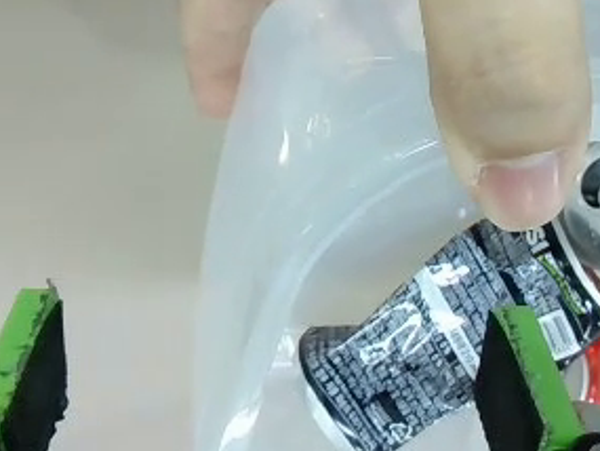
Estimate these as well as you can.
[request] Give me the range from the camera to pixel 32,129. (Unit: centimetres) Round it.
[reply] 33 cm
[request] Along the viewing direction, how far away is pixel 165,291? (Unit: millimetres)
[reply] 406 mm
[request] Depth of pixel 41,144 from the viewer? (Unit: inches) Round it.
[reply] 13 in
